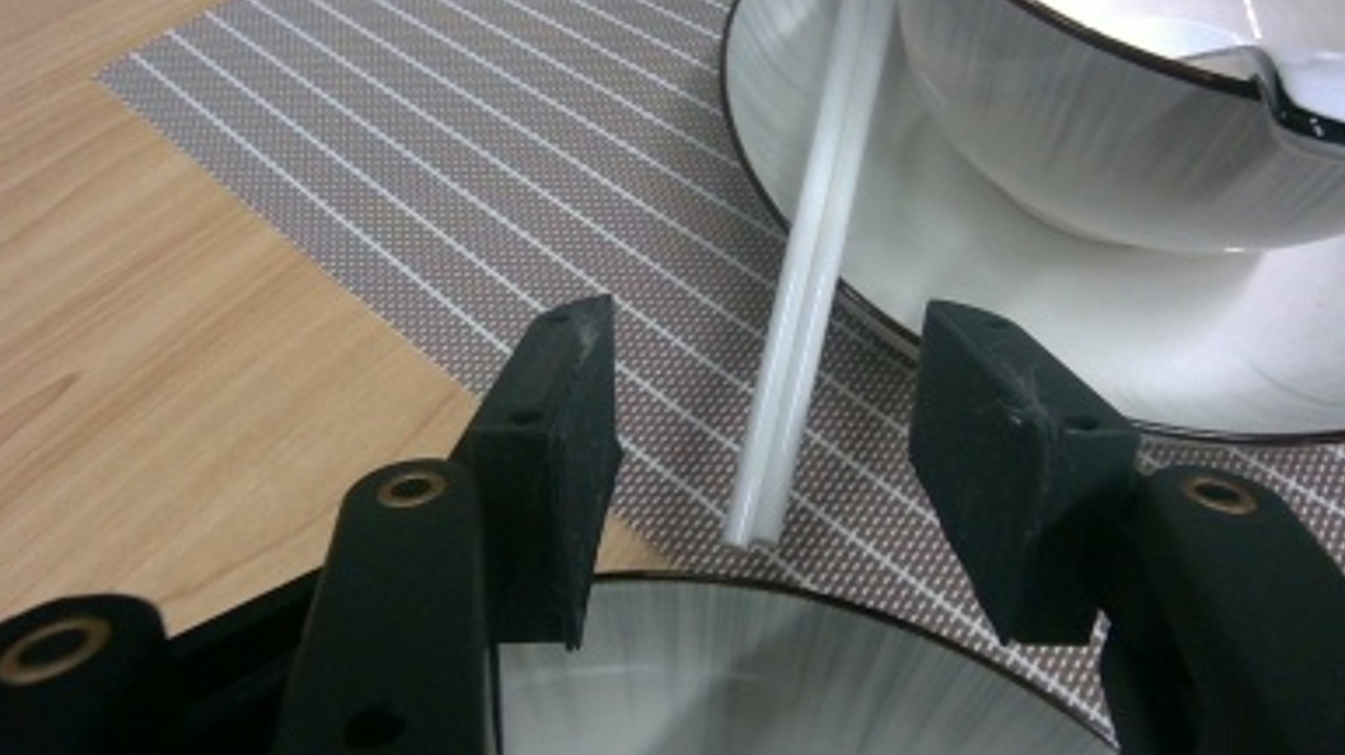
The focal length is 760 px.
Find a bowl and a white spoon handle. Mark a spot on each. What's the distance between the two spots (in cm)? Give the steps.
Bowl: at (1144, 110), depth ≈ 11.1 cm
White spoon handle: at (815, 267), depth ≈ 13.5 cm
Offset across the image ≈ 5.0 cm
Depth offset = 13.5 - 11.1 = 2.4 cm
Total distance = sqrt(offset across the image^2 + depth offset^2) = sqrt(5.0^2 + 2.4^2) = 5.5 cm
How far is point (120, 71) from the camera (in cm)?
22.5
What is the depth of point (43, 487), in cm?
15.5
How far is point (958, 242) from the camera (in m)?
0.172
